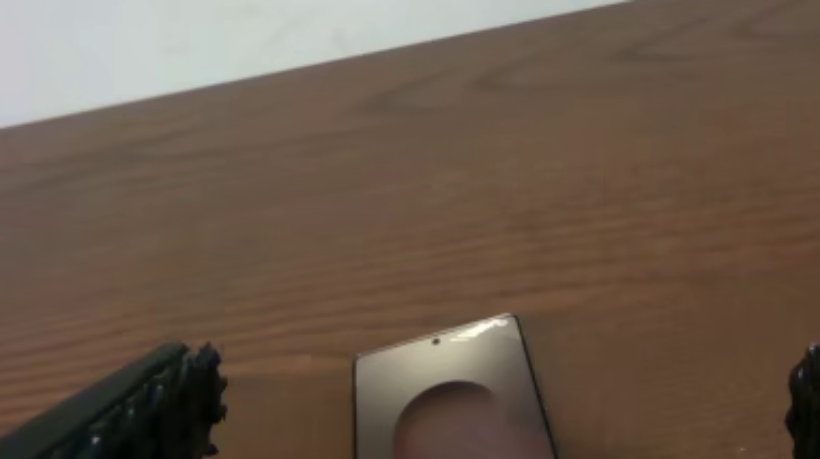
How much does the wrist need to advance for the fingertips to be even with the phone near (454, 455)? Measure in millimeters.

116 mm

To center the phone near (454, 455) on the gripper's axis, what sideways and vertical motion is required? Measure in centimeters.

left 1.9 cm, down 15.6 cm

